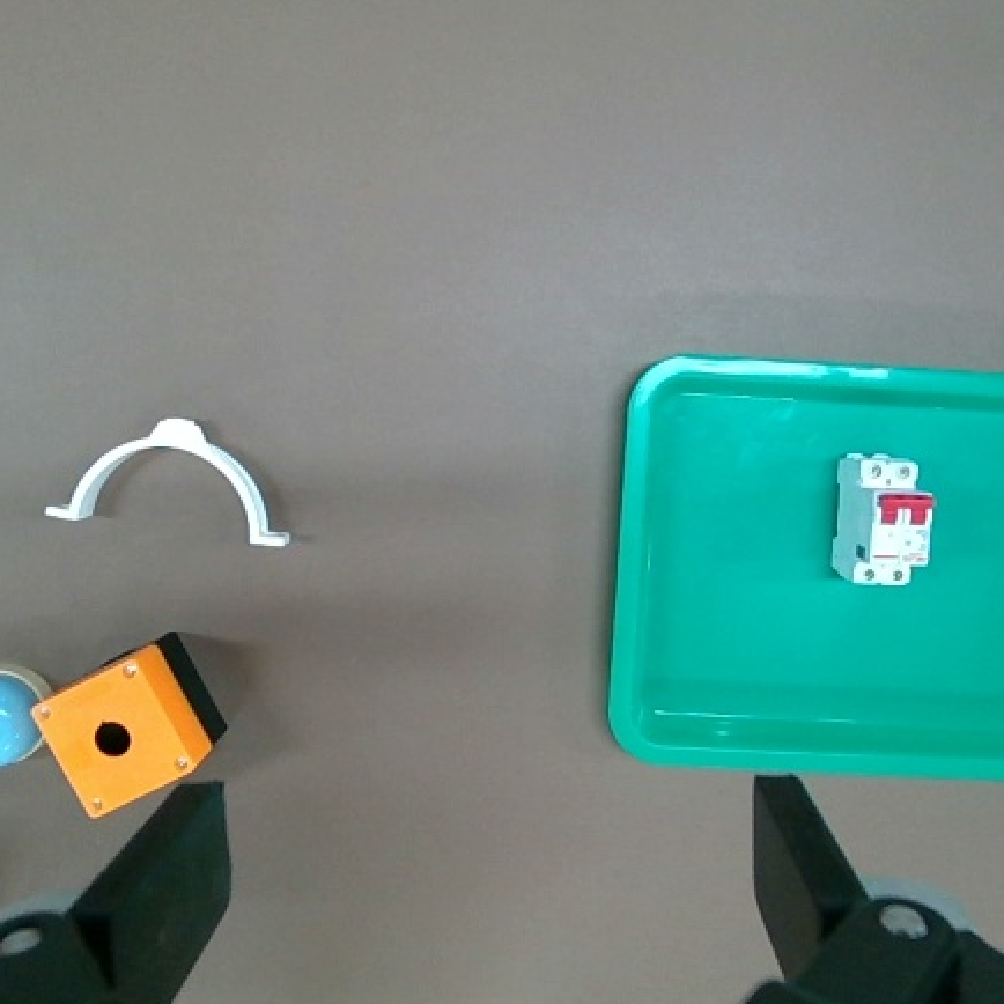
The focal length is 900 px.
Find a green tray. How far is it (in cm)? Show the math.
Position in the image: (753, 660)
Endpoints: (867, 770), (890, 368)
Span in pixels = sqrt((890 - 867)^2 + (770 - 368)^2) = 403 px
Real span: about 25.8 cm
Distance = focal length * real span / span in pixels = 900 * 25.8 / 403 = 57.6 cm
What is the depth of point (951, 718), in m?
0.595
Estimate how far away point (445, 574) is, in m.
0.585
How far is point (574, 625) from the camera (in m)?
0.590
